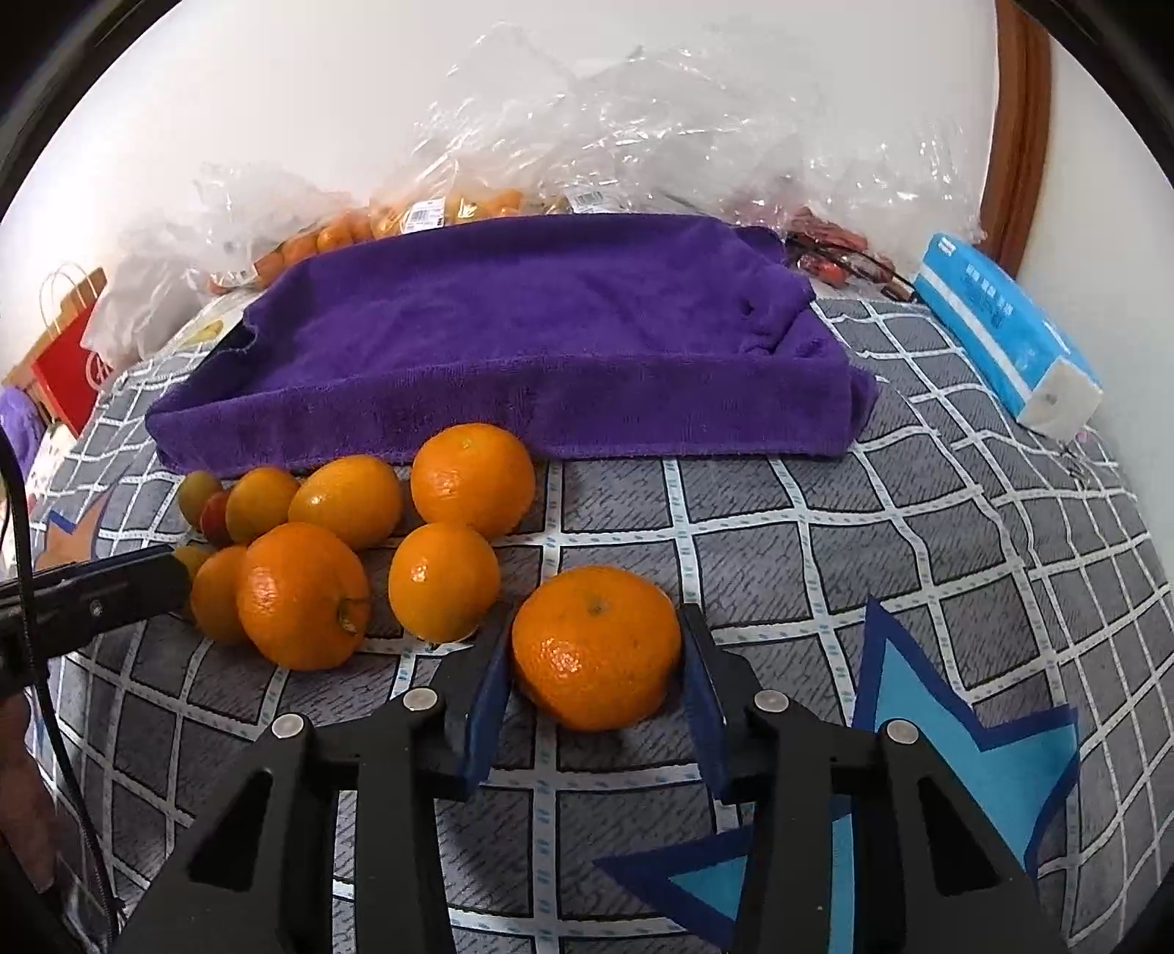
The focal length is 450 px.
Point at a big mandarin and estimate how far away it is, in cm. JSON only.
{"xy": [596, 646], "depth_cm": 9.1}
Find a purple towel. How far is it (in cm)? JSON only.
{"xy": [529, 331], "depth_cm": 21.9}
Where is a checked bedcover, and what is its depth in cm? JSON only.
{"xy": [918, 544], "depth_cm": 13.1}
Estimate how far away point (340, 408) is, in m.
0.146
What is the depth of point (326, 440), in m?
0.152
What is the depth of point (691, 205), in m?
0.306
